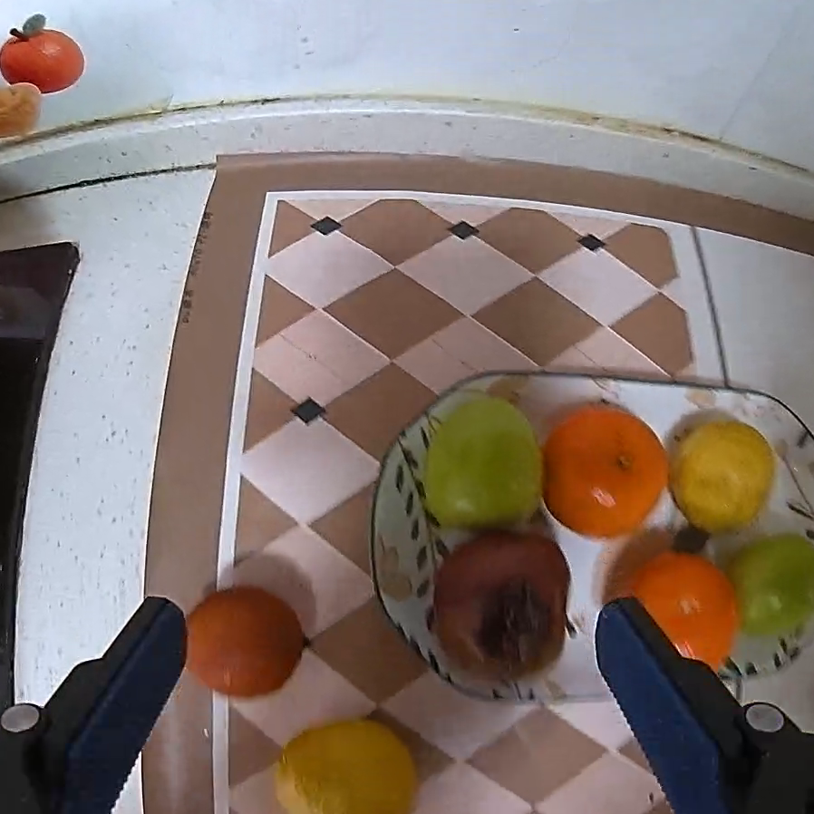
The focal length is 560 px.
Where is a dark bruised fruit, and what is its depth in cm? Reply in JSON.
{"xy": [502, 588], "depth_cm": 20.3}
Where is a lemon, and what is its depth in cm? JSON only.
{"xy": [346, 776], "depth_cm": 19.3}
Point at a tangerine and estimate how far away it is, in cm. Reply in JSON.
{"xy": [603, 457], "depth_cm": 22.7}
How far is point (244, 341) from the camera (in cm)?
29.8
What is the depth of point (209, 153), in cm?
32.2
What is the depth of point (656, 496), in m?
0.23
